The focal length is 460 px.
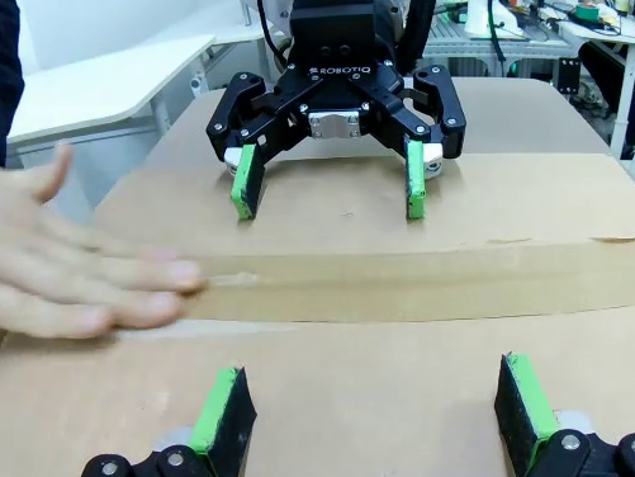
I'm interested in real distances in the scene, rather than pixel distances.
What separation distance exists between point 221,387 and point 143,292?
0.10 metres

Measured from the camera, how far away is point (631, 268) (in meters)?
0.18

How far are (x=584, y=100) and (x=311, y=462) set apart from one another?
8.469 ft

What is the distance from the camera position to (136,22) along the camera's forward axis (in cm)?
191.0

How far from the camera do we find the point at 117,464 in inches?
3.52

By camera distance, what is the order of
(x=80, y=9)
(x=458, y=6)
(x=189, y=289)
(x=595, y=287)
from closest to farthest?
(x=595, y=287)
(x=189, y=289)
(x=80, y=9)
(x=458, y=6)

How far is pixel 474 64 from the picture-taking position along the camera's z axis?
1.89 m

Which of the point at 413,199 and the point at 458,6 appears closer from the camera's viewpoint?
the point at 413,199

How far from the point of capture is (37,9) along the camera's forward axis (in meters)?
1.25

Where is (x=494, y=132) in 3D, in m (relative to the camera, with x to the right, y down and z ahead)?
(0.219, -0.131, 0.530)

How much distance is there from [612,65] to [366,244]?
2.19 meters

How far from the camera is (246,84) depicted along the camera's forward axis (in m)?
0.28

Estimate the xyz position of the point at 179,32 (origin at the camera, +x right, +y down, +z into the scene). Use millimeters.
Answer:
(-591, -866, 1755)

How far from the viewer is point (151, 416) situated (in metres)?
0.14

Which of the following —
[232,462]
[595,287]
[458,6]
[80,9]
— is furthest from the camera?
[458,6]

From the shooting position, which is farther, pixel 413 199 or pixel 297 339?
pixel 413 199

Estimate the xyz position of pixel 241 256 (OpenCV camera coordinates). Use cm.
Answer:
(-3.8, 0.9, 22.7)

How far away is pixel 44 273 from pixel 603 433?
0.23 m

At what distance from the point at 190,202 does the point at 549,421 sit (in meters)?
0.23

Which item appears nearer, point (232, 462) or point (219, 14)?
point (232, 462)

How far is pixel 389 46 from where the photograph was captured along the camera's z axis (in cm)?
26.9

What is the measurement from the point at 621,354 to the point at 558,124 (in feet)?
1.60

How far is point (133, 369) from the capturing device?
16.3 cm
